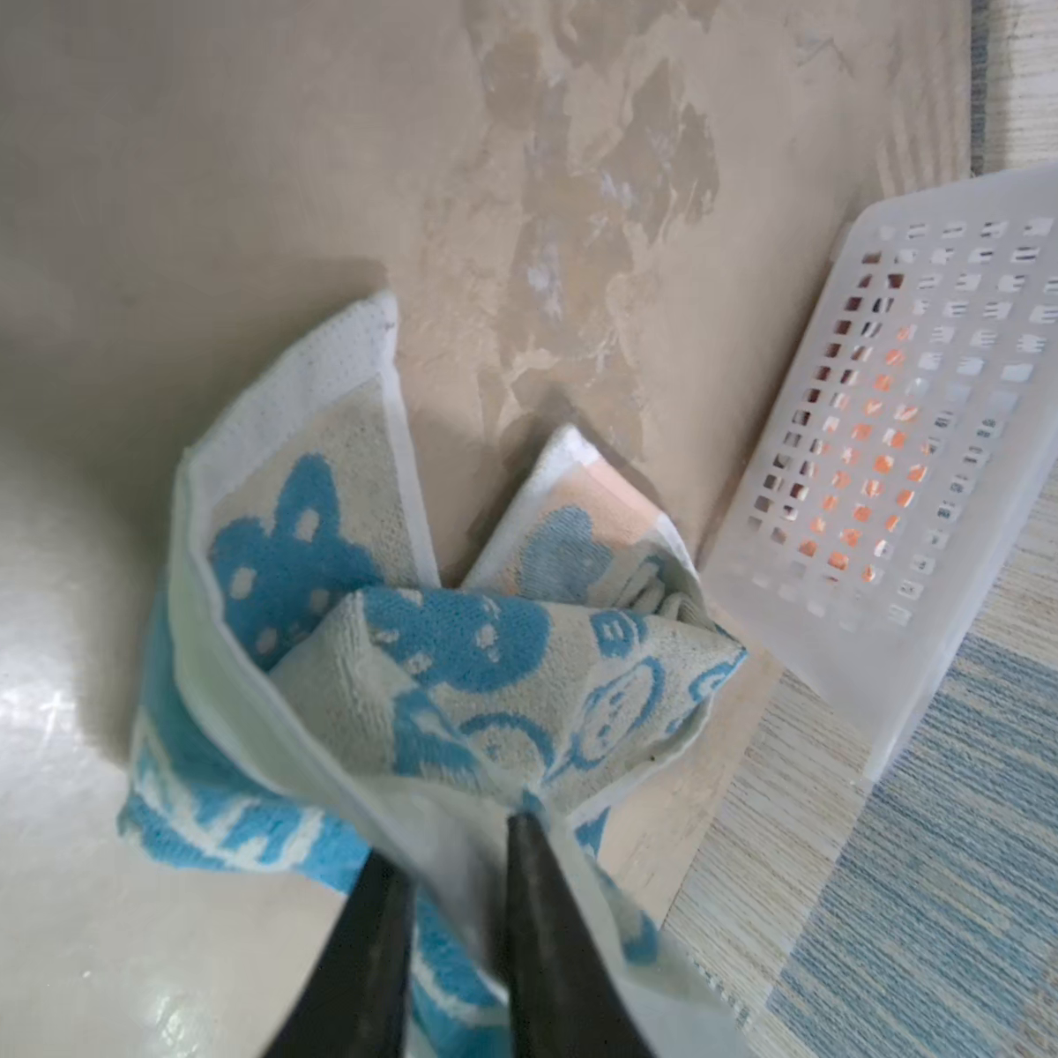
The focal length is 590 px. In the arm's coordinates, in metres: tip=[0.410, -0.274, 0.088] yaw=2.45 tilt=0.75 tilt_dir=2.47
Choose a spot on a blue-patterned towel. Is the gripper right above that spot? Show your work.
Blue-patterned towel: pixel (303, 607)
Where the gripper would land: (280, 670)
Offset right in the image ≈ 0.010 m
Offset up in the image ≈ 0.008 m
Image right, in the arm's axes = (cos(yaw), sin(yaw)) = (cos(2.45), sin(2.45)) = (-0.770, 0.638)
Image up, in the arm's axes = (-sin(yaw), cos(yaw)) = (-0.638, -0.770)
Move = offset right * image right + offset up * image up = 0.010 * (-0.770, 0.638) + 0.008 * (-0.638, -0.770) = (-0.013, 0.000) m
Goal = tip + move = (0.410, -0.274) + (-0.013, 0.000) = (0.397, -0.274) m
Distance to move = sqrt((-0.013)^2 + 0.000^2) = 0.013 m
Lined up (within 0.02 m)? 0.013 < 0.02, so yes
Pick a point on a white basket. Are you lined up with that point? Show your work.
White basket: pixel (985, 277)
Where the gripper would land: (280, 670)
Offset right in the image ≈ 0.286 m
Offset up in the image ≈ 0.064 m
Image right, in the arm's axes = (cos(yaw), sin(yaw)) = (cos(2.45), sin(2.45)) = (-0.770, 0.638)
Image up, in the arm's axes = (-sin(yaw), cos(yaw)) = (-0.638, -0.770)
Move = offset right * image right + offset up * image up = 0.286 * (-0.770, 0.638) + 0.064 * (-0.638, -0.770) = (-0.261, 0.133) m
Goal = tip + move = (0.410, -0.274) + (-0.261, 0.133) = (0.149, -0.141) m
Distance to move = sqrt((-0.261)^2 + 0.133^2) = 0.293 m
Lined up (within 0.02 m)? 0.293 >= 0.02, so no
